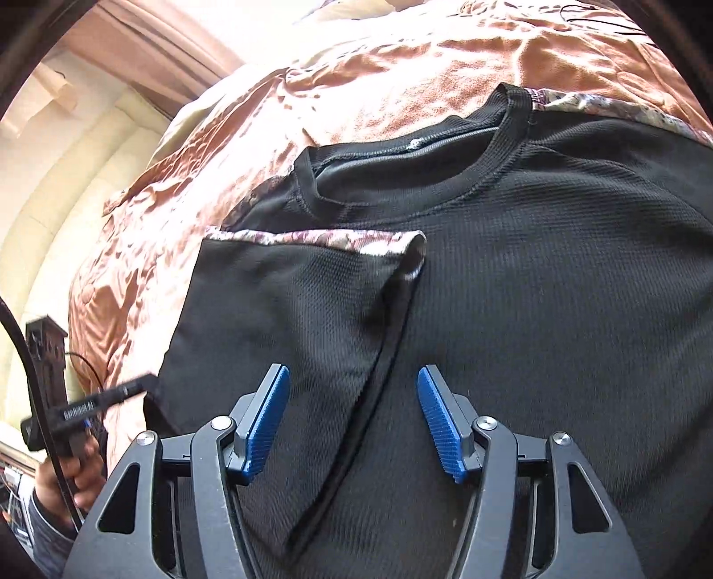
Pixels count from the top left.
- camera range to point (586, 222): 3.8in
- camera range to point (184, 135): 25.5in
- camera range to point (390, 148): 6.8in
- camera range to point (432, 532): 3.3in
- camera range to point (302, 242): 6.8in
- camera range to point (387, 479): 4.1in
